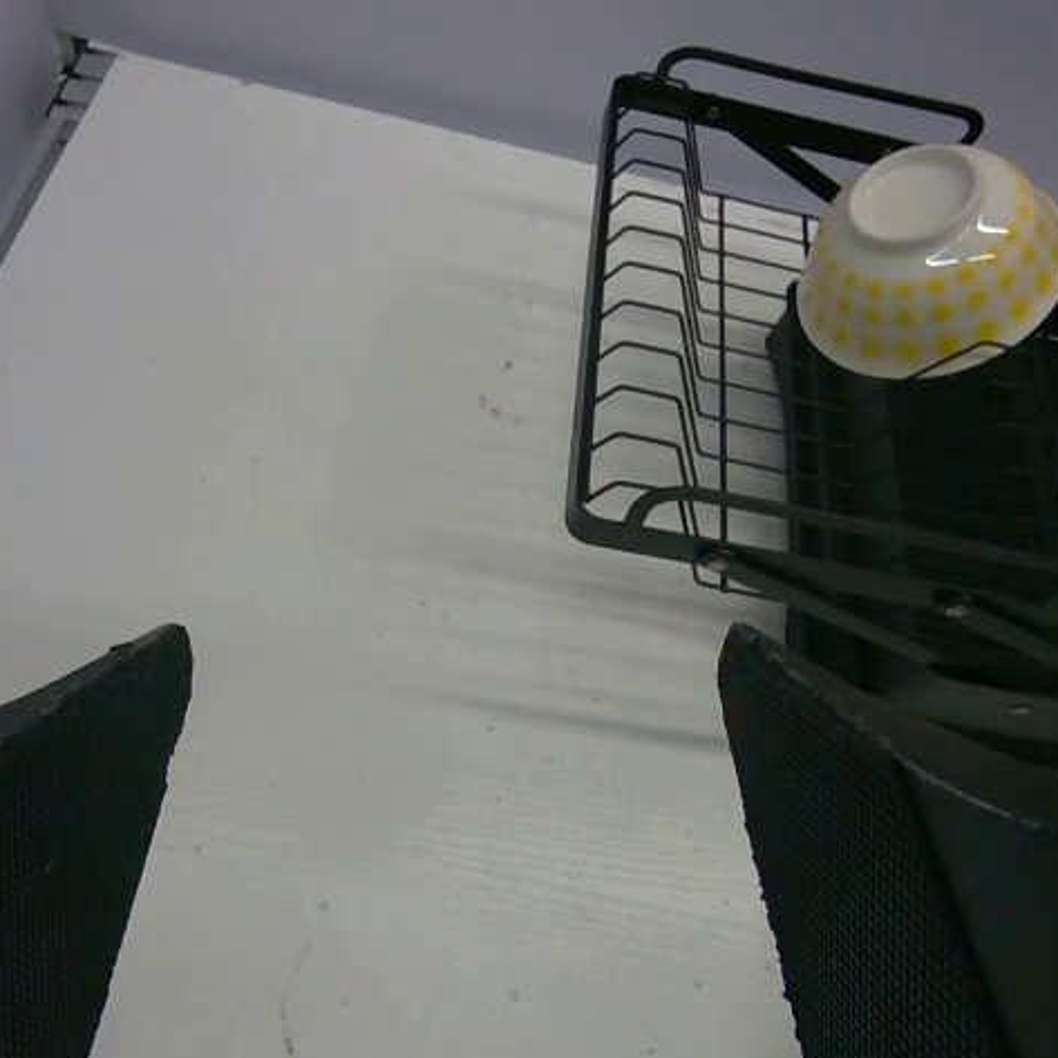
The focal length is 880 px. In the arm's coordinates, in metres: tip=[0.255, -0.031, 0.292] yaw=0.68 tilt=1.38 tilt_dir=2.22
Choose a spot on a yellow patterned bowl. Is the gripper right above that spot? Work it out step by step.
Yellow patterned bowl: at (938, 262)
Where the gripper would land: (367, 915)
Error right in the picture ≈ 0.221 m
Error up in the picture ≈ 0.240 m
Picture right, in the arm's axes = (cos(yaw), sin(yaw)) = (cos(0.68), sin(0.68)) = (0.778, 0.629)
Picture up, in the arm's axes = (-sin(yaw), cos(yaw)) = (-0.629, 0.778)
Move = error right * picture right + error up * picture up = 0.221 * (0.778, 0.629) + 0.240 * (-0.629, 0.778) = (0.021, 0.326) m
New position = tip + move = (0.255, -0.031) + (0.021, 0.326) = (0.276, 0.295) m
Distance to move = sqrt(0.021^2 + 0.326^2) = 0.327 m
Lined up (within 0.02 m)? 0.327 >= 0.02, so no
